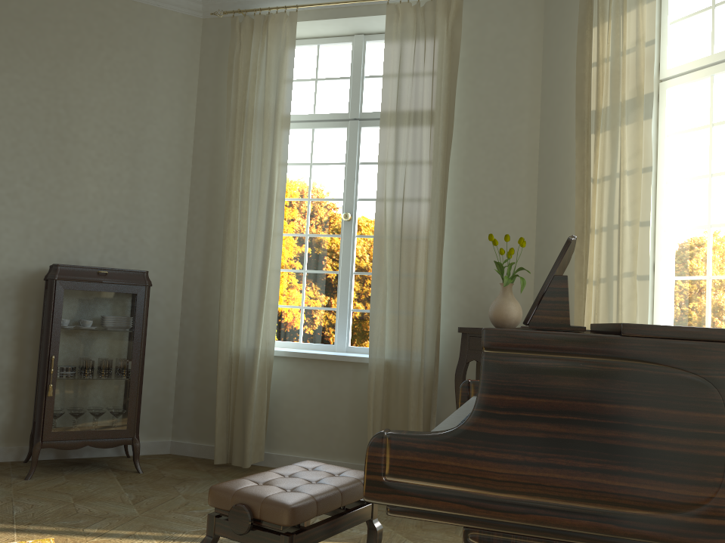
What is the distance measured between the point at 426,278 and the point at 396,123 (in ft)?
3.68

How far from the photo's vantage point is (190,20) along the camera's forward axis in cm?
539

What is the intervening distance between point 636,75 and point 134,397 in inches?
147

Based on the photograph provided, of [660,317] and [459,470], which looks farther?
[660,317]

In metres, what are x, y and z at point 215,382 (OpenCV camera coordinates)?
(-1.13, 0.85, 5.16)

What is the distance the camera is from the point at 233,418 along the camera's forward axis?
16.3 ft

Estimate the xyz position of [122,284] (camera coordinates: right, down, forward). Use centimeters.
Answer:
(-163, 9, 455)

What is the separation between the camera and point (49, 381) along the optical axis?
4318mm

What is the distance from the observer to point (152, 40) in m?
5.23

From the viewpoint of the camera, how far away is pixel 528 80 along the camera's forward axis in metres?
4.66

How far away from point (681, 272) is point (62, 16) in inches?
182

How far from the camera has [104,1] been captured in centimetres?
507

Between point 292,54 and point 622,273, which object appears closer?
point 622,273

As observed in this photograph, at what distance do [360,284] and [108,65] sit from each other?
2.55m

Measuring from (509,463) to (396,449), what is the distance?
0.25 metres

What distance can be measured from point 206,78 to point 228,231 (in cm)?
135

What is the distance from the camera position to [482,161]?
15.4 feet

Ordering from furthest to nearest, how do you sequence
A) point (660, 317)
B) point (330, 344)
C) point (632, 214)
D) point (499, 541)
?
point (330, 344) → point (660, 317) → point (632, 214) → point (499, 541)

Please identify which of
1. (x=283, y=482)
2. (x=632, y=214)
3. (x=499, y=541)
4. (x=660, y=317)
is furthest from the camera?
(x=660, y=317)

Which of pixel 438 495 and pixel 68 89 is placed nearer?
pixel 438 495

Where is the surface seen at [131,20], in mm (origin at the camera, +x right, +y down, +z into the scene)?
(-1792, -1950, 5161)

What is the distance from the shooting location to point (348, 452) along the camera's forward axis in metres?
4.82

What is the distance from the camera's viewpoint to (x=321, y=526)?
7.45ft
